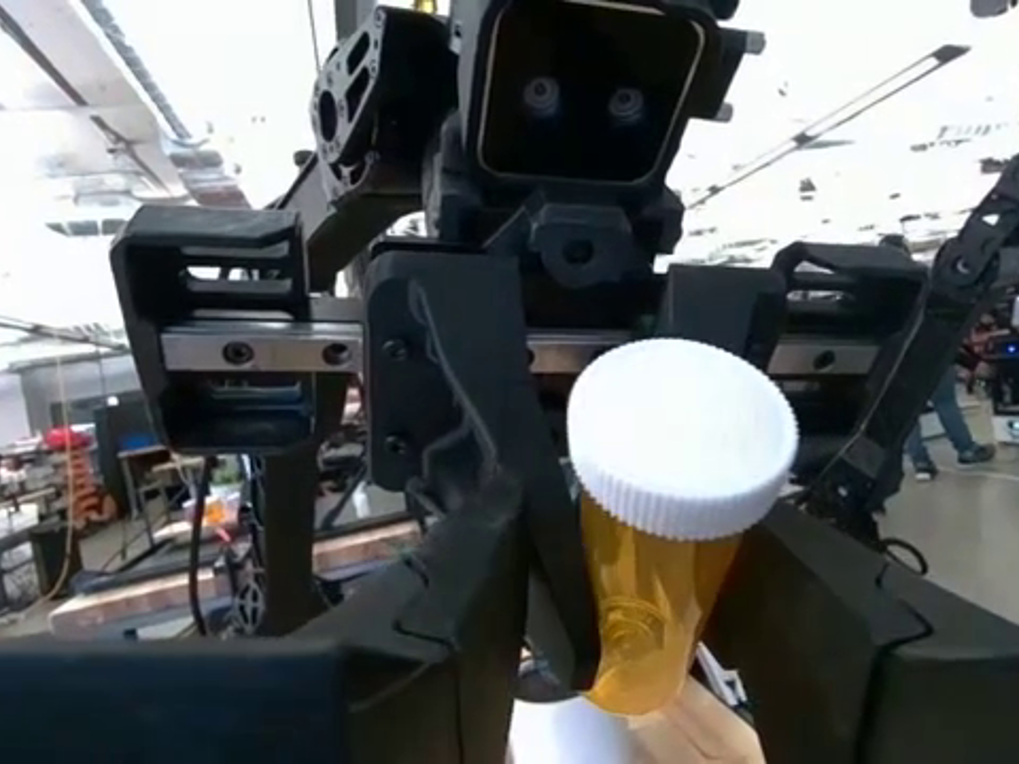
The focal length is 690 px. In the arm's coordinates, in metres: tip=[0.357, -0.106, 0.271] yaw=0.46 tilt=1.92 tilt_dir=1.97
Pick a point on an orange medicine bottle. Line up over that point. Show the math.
Orange medicine bottle: at (680, 417)
Where the gripper would land: (664, 676)
Error right in the picture ≈ 0.005 m
Error up in the picture ≈ -0.035 m (as if seen from straight overhead; perspective puts the point's pixel above the landing spot)
Picture right, in the arm's axes = (cos(yaw), sin(yaw)) = (cos(0.46), sin(0.46)) = (0.896, 0.444)
Picture up, in the arm's axes = (-sin(yaw), cos(yaw)) = (-0.444, 0.896)
Move = error right × picture right + error up × picture up = 0.005 × (0.896, 0.444) + (-0.035) × (-0.444, 0.896) = (0.020, -0.029) m
Goal = tip + move = (0.357, -0.106) + (0.020, -0.029) = (0.377, -0.135) m
Length of the move = √(0.020² + (-0.029)²) = 0.035 m
Lined up before the move (within 0.02 m)? 0.035 ≥ 0.02, so no
